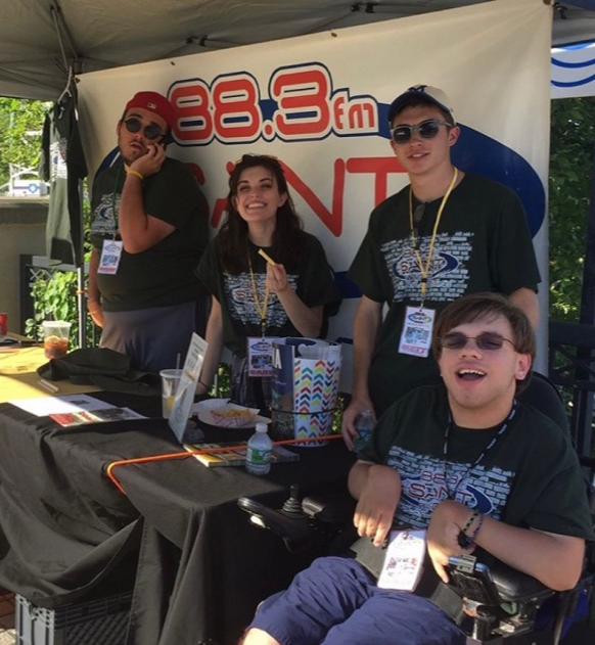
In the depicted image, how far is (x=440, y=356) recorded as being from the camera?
6.36 ft

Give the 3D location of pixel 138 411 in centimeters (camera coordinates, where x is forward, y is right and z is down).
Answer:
(268, -50, 28)

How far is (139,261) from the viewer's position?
11.4ft

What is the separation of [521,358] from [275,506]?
67 cm

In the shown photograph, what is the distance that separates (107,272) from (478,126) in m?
1.67

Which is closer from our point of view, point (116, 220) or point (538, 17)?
point (538, 17)

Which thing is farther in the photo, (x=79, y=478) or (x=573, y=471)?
(x=79, y=478)

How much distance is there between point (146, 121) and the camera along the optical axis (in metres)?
3.57

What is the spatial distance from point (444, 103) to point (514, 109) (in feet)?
1.24

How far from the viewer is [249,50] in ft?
11.7

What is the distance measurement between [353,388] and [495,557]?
2.95ft

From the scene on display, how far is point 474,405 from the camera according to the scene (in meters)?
1.84

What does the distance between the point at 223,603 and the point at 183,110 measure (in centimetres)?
262

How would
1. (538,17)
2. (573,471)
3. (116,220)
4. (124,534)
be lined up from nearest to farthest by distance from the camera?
(573,471)
(124,534)
(538,17)
(116,220)

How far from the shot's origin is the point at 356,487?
2.02 meters

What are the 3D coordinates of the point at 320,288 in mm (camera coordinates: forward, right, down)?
(2961, 80, -118)

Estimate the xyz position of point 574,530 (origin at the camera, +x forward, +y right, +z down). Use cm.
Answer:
(169, 55, 41)

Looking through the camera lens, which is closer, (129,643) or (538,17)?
(129,643)

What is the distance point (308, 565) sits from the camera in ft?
7.05

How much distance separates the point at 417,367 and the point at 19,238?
5158mm

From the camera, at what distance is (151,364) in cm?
356

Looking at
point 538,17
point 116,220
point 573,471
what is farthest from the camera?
point 116,220

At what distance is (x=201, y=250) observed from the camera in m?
3.60
